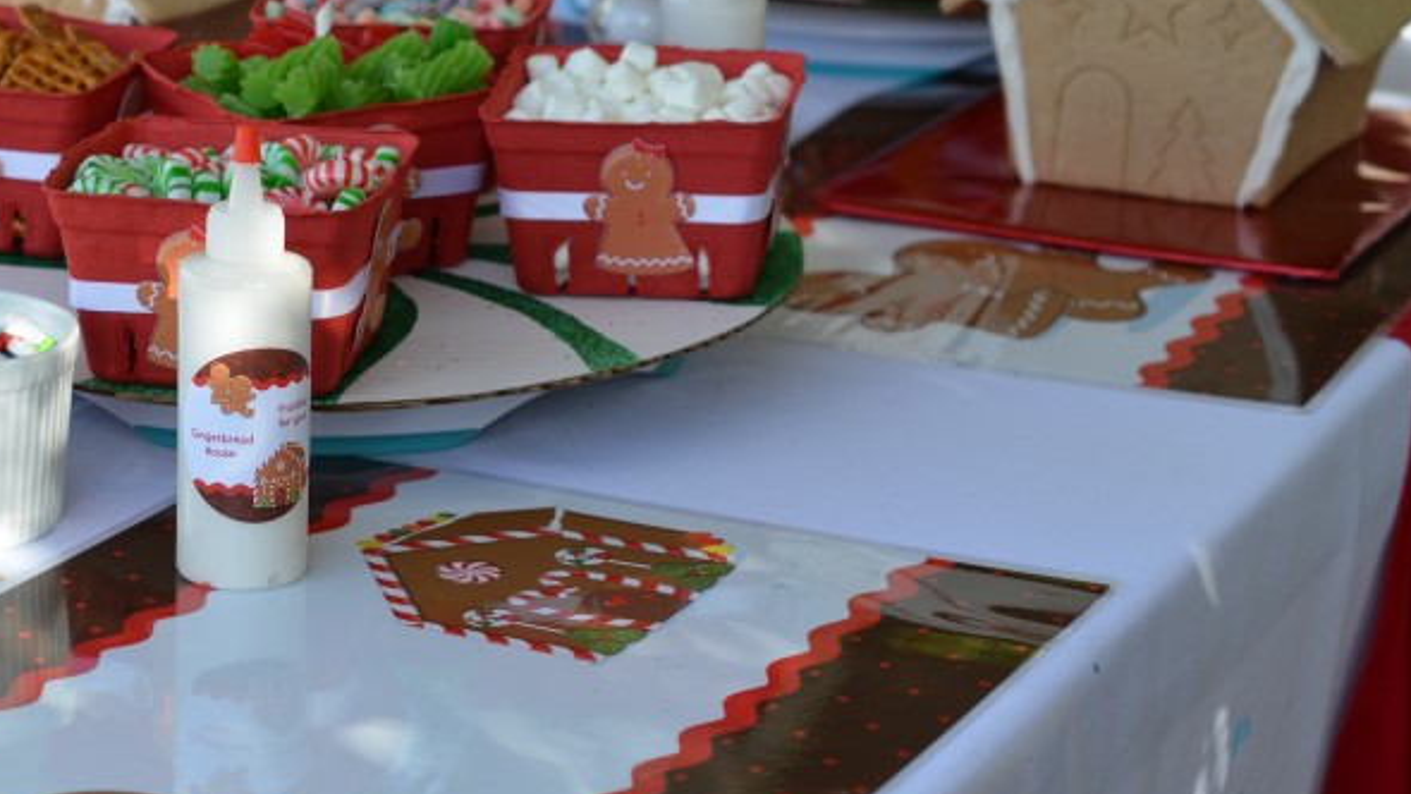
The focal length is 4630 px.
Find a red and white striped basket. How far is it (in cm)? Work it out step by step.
Location: (639, 192)
Edges: (498, 194), (778, 187)
Size in pixels = sqrt((778 - 498)^2 + (194 - 187)^2) = 280 px
Actual size: about 10.1 cm
Depth = focal length * actual size / size in pixels = 4630 * 10.1 / 280 = 167.0 cm
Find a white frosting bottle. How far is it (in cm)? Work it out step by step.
Location: (245, 395)
Edges: (237, 587), (245, 125)
Size in pixels = sqrt((245 - 237)^2 + (587 - 125)^2) = 462 px
Actual size: about 14.7 cm
Depth = focal length * actual size / size in pixels = 4630 * 14.7 / 462 = 147.3 cm
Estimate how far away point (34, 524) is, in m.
1.53
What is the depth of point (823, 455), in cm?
164.5
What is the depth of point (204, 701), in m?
1.42
